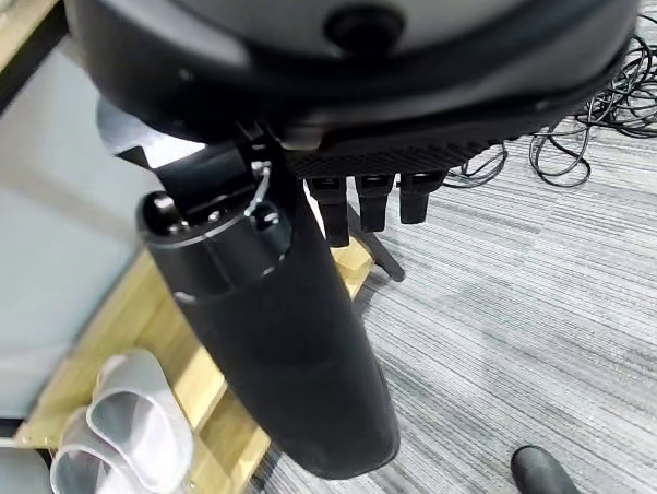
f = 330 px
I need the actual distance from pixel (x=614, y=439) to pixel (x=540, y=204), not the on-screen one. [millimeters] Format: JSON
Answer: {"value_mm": 404}
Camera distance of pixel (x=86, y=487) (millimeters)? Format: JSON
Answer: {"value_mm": 417}
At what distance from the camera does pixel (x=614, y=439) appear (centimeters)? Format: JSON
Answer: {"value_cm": 45.0}
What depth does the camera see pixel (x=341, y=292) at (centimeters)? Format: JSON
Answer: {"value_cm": 7.0}
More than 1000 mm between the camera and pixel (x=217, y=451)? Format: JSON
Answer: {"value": false}
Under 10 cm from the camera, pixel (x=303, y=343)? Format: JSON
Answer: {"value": true}
